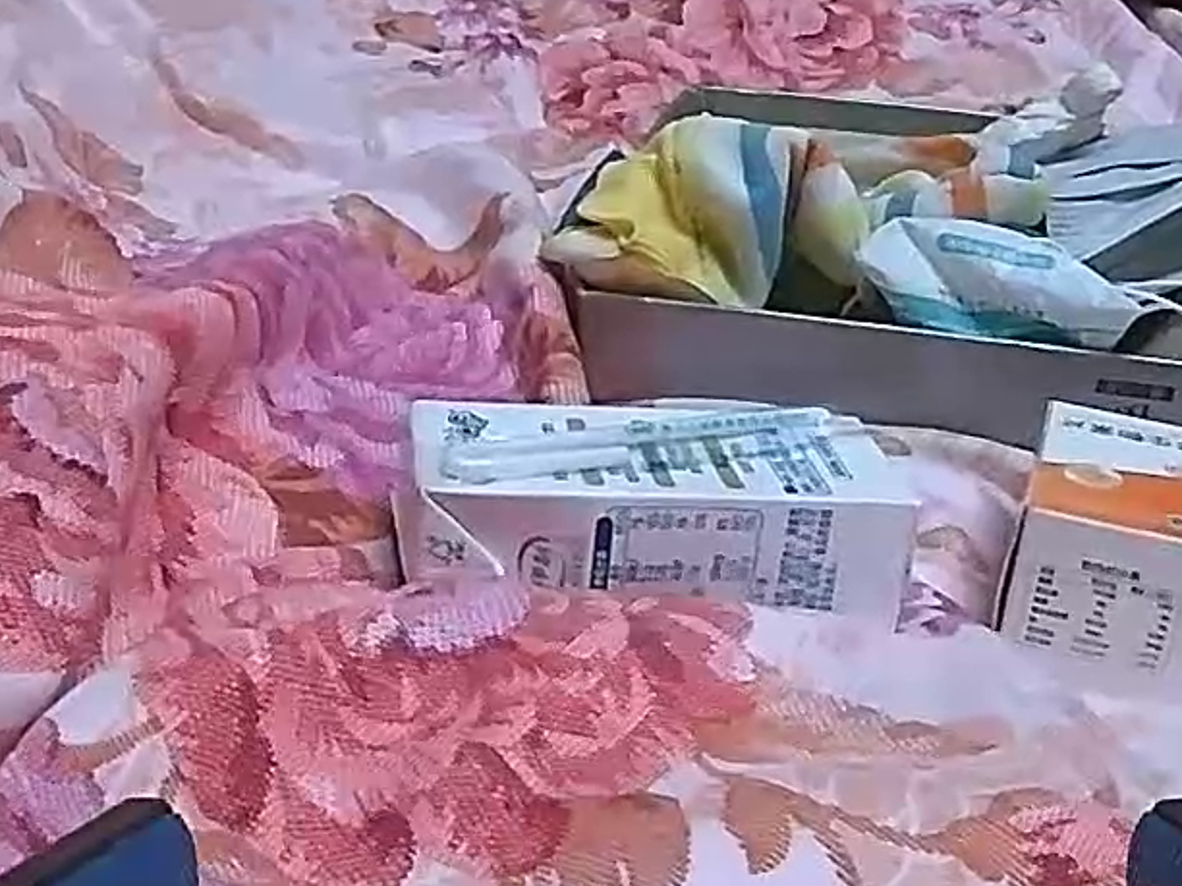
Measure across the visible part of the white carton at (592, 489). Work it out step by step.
Actual size: about 11.2 cm
Edge pixels: (408, 470), (914, 523)
Apparent size = sqrt((914 - 408)^2 + (523 - 470)^2) = 509 px
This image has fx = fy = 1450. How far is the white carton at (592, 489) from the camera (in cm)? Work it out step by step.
Distance from the camera = focal length * actual size / apparent size = 1450 * 11.2 / 509 = 31.9 cm
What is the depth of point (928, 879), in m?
0.228
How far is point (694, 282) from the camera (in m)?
0.427
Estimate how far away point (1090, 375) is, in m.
0.402
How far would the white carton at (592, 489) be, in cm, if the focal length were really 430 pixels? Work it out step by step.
Distance from the camera = focal length * actual size / apparent size = 430 * 11.2 / 509 = 9.5 cm
